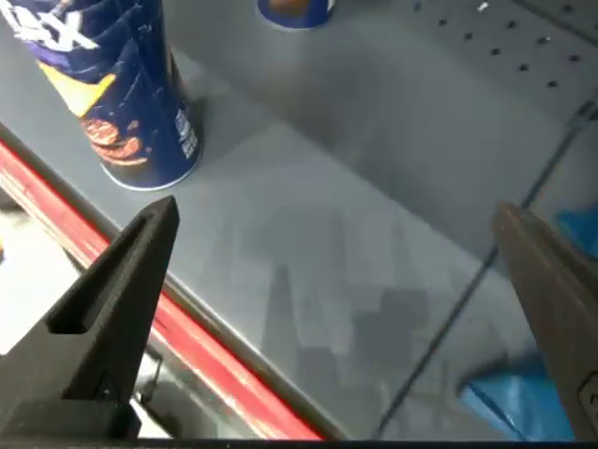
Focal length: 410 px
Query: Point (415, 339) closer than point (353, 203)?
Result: yes
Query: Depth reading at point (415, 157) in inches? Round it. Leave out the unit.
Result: 12
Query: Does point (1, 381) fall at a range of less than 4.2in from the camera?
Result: yes
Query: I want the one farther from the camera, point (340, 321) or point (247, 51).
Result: point (247, 51)
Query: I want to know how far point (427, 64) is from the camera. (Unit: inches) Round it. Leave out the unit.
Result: 14
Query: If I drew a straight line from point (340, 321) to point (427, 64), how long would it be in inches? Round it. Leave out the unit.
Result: 10
